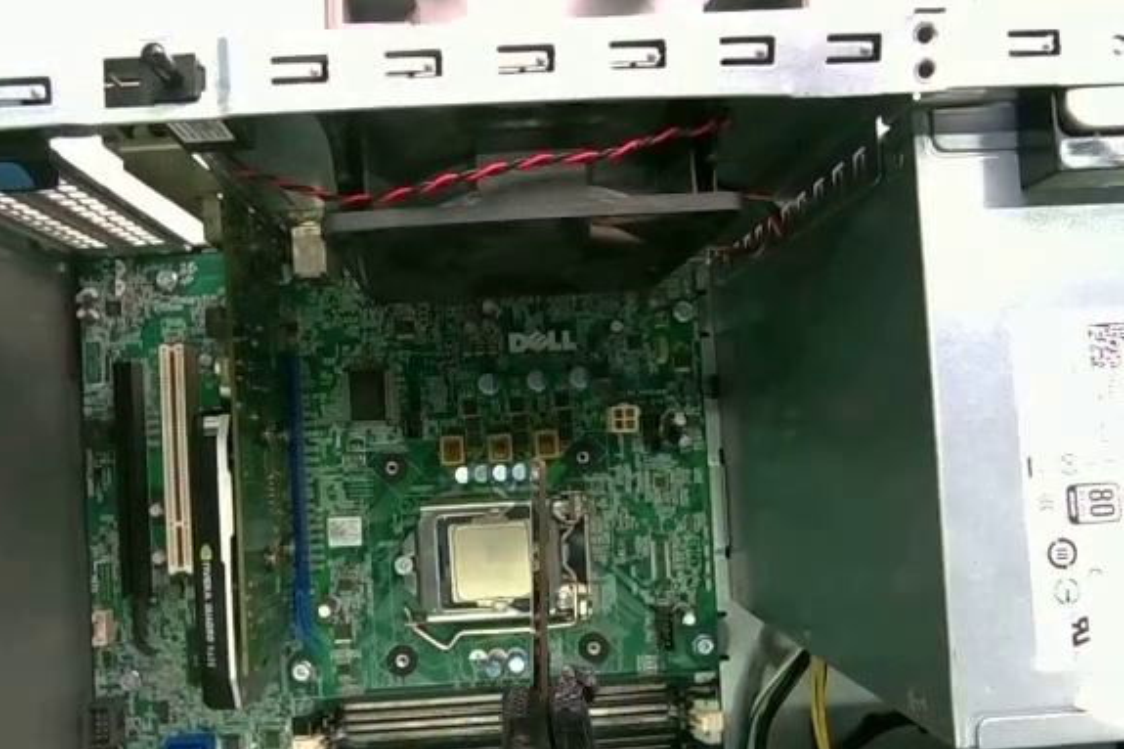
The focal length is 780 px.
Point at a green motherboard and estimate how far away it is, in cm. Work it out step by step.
Location: (345, 454)
Opposite edges: (88, 521), (708, 521)
Span in pixels = 708 − 88 = 620 px
Physical span ≈ 24.3 cm
Depth = focal length × physical span ÷ span in pixels = 780 × 24.3 ÷ 620 = 30.6 cm
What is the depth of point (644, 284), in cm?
25.1
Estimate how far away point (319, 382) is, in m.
0.305
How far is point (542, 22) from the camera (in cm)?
15.1
